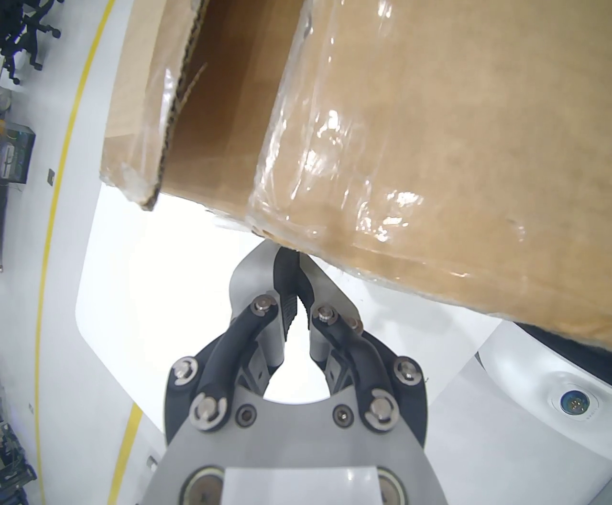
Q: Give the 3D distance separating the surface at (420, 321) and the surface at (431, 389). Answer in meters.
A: The actual distance between the surface at (420, 321) and the surface at (431, 389) is close to 0.073 m.
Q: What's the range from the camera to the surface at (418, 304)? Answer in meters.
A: The camera is separated from the surface at (418, 304) by 0.224 m.
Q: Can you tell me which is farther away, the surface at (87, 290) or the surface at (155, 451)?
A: In this photo, of the surface at (87, 290) and the surface at (155, 451), the more distant one is the surface at (155, 451).
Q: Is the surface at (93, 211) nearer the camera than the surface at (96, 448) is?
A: yes
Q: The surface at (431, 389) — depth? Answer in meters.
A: The surface at (431, 389) sits 0.226 m from the camera.
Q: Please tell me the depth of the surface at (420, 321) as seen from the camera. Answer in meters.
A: In this image, the depth of the surface at (420, 321) is roughly 0.225 m.
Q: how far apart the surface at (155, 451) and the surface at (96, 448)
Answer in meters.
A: The distance from the surface at (155, 451) to the surface at (96, 448) is 0.818 m.
